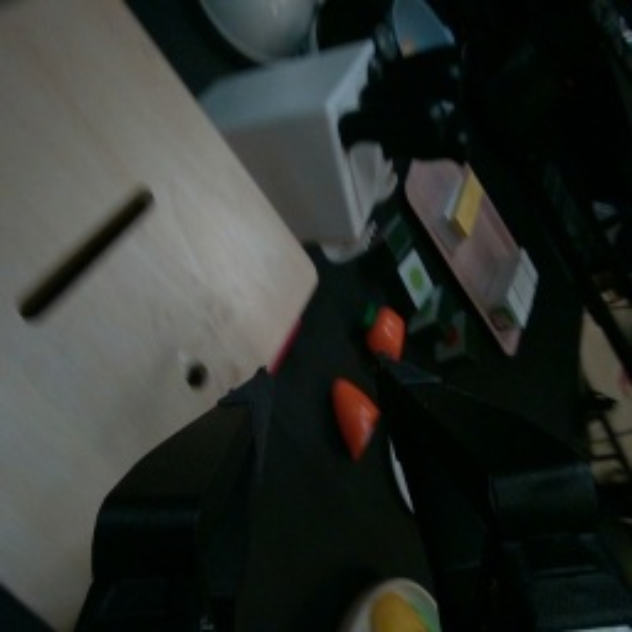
Distance of the point at (536, 524) from the lens in mm?
Roughly 72 mm
At what distance from the camera does the point at (541, 509) appear in mm?
Roughly 72 mm
Looking at this photo, what's the depth of the point at (539, 492) in mm?
Roughly 72 mm
Q: distance between the point at (517, 539) and the point at (507, 492) in mm?
Roughly 7 mm
